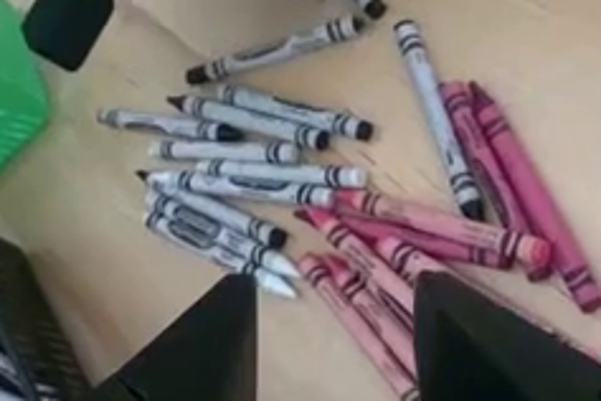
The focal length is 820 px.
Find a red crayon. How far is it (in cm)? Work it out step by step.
Pixel: (538, 204)
Opposite edges: (472, 84), (596, 308)
Size in the image = √((596 - 472)² + (308 - 84)²) = 256 px
Actual size ≈ 9.1 cm
Depth = focal length × actual size / size in the image = 820 × 9.1 / 256 = 29.1 cm
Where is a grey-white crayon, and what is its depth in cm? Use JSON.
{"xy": [409, 39], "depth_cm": 32.4}
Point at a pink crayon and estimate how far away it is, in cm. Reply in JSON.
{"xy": [493, 239], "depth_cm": 27.9}
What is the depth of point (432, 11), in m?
0.33
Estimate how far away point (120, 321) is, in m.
0.39
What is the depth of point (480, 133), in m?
0.30
